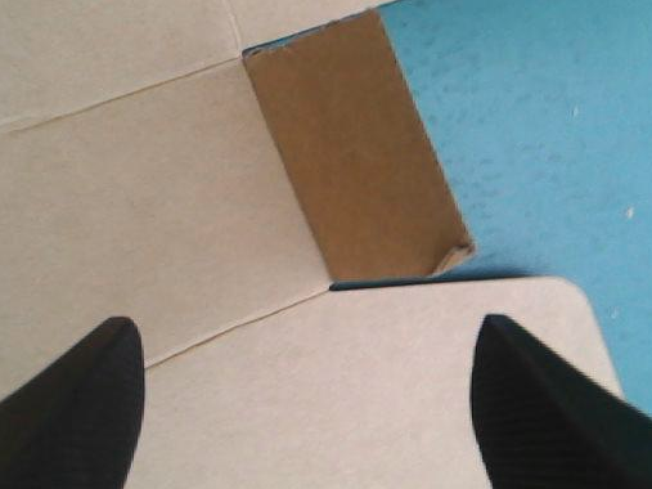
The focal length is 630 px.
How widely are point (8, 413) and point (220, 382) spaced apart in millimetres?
174

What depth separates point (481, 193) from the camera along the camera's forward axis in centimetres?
27.9

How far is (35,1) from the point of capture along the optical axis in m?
0.22

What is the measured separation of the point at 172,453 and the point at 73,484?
173 millimetres

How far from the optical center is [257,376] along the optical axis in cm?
26.0

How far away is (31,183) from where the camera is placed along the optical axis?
229 mm

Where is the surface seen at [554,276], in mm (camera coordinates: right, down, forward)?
(102, 14, 292)

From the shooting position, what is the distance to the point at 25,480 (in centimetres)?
7.5

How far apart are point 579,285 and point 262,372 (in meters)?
0.15

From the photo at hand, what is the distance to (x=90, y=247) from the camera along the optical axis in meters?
0.24

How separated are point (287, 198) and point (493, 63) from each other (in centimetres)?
10.8

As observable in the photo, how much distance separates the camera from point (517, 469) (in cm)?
10.5

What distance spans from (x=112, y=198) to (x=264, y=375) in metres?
0.09

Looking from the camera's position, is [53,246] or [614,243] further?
[614,243]

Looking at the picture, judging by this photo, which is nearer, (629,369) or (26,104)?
(26,104)

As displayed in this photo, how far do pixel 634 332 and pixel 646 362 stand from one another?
0.01 meters

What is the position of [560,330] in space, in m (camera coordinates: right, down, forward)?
(0.104, 0.038, 0.295)

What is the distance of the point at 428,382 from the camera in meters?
0.28

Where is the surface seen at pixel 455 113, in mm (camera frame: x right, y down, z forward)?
(56, -56, 272)

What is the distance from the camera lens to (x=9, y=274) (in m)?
0.23
